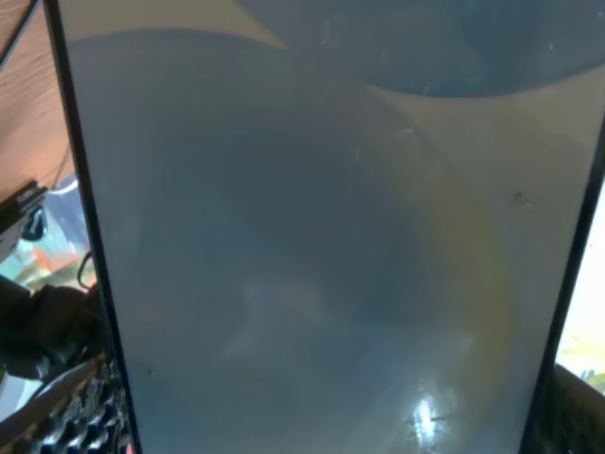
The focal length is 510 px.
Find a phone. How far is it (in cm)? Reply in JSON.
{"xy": [341, 205], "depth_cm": 7.2}
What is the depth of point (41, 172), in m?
0.60
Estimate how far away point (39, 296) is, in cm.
47.8
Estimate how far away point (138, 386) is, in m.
0.09
